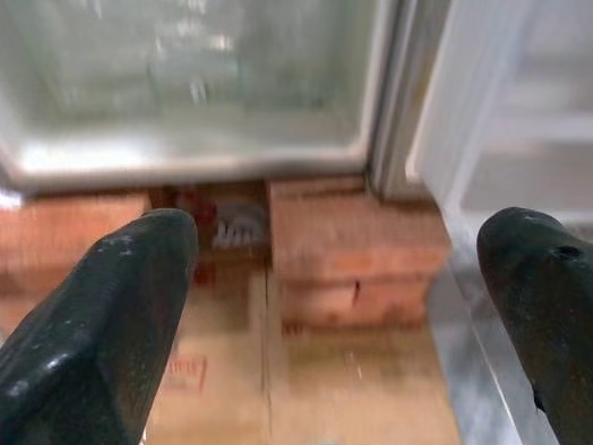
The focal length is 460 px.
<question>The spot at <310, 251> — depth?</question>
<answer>around 0.522 metres</answer>
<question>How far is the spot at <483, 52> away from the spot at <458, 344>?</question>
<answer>around 0.467 metres</answer>
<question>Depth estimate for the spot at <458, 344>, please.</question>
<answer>around 0.670 metres</answer>
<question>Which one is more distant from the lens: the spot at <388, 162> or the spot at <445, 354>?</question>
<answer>the spot at <445, 354></answer>
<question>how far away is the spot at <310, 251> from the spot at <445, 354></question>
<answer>around 0.287 metres</answer>
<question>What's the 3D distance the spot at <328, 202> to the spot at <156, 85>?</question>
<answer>around 0.251 metres</answer>
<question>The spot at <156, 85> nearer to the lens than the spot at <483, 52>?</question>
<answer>no</answer>
